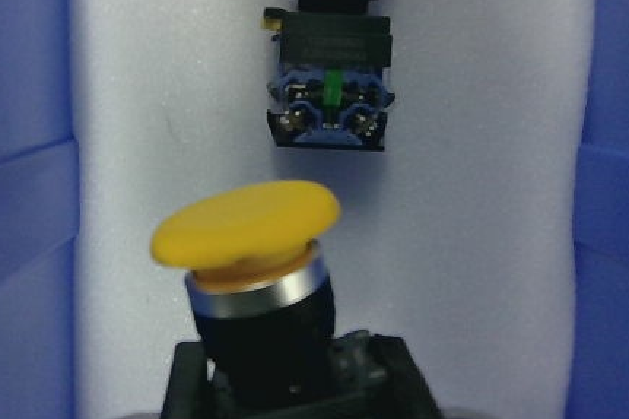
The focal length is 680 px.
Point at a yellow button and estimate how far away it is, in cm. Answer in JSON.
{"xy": [247, 231], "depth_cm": 13.7}
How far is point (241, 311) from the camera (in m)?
0.132
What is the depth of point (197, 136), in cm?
23.0
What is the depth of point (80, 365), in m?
0.237
